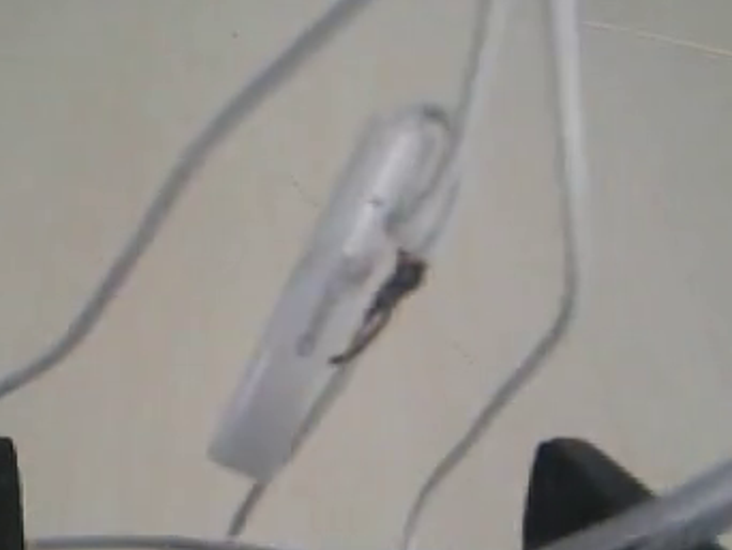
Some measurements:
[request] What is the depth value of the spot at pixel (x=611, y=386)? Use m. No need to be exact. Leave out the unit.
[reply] 0.53
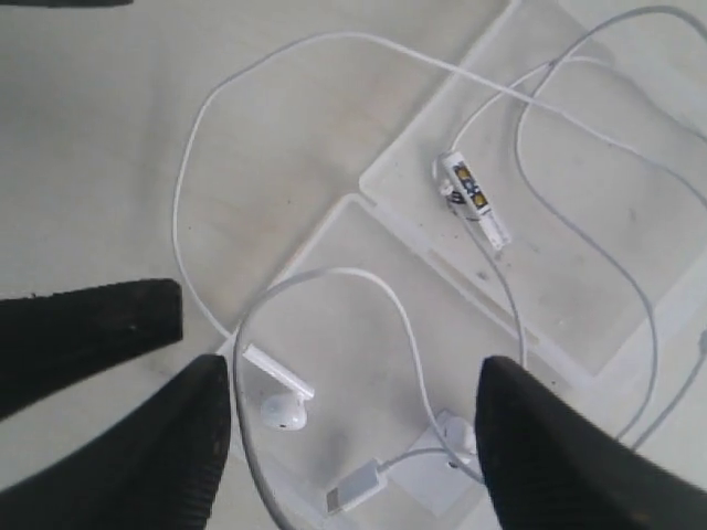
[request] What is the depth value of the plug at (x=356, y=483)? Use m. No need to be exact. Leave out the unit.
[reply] 0.18
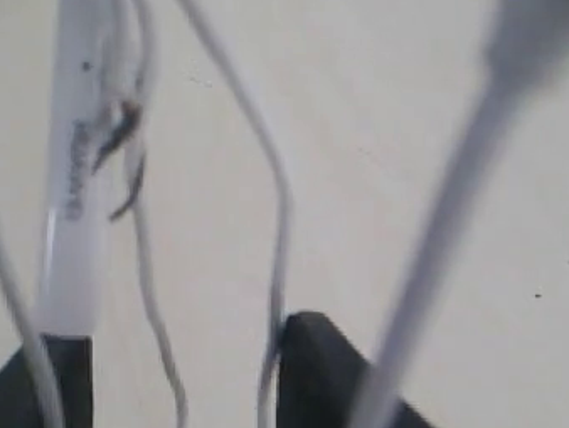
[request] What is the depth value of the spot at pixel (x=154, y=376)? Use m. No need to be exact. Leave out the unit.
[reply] 0.38
